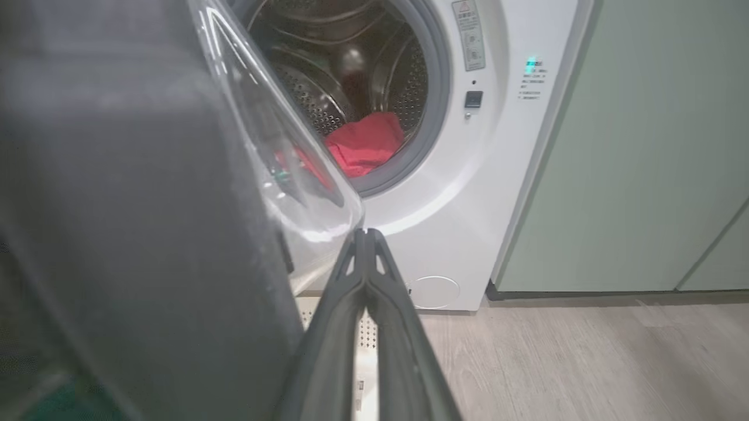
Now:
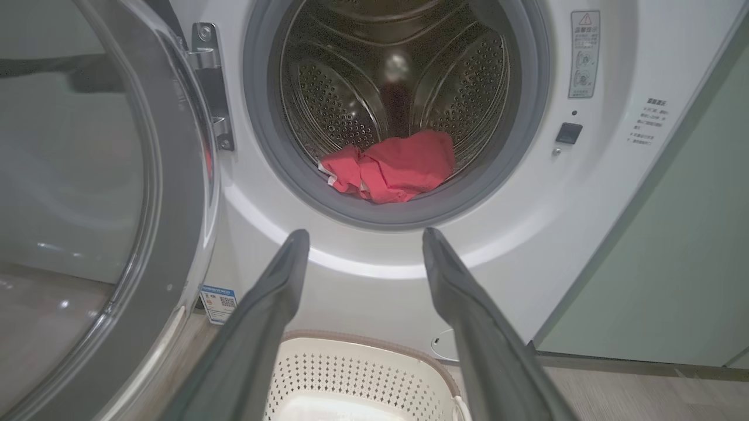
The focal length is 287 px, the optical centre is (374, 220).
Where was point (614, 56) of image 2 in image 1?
[493, 32]
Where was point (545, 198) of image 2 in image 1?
[469, 155]
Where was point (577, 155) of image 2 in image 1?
[485, 116]
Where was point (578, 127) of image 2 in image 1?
[479, 93]
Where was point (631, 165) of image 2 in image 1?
[527, 118]
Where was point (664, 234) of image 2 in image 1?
[578, 173]
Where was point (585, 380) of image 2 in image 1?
[550, 316]
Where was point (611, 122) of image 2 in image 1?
[503, 85]
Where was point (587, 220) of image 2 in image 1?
[505, 168]
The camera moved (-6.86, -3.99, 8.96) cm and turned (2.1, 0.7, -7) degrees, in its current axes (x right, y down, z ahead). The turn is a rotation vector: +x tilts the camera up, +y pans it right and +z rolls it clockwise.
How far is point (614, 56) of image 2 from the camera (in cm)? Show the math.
Match in image 1: (493, 32)
Lens distortion: too large to triangulate
Estimated depth ≈ 27.5 cm
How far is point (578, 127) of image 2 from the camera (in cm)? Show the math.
Match in image 1: (479, 93)
Lens distortion: small
Without the rotation = (479, 93) rotated by (-2.1, -0.7, 7) degrees = (487, 119)
Disparity in x = 487 − 578 = -91 px
Pixels from centre = 487 − 374 = 113 px
Depth = (focal length × move right − pixels from centre × move ahead) ÷ disparity = (287 × (-6.86) − 113 × 8.96) ÷ (-91) = (-1968.82 − 1012.48) ÷ (-91) = -2981.3 ÷ (-91) = 32.8 cm
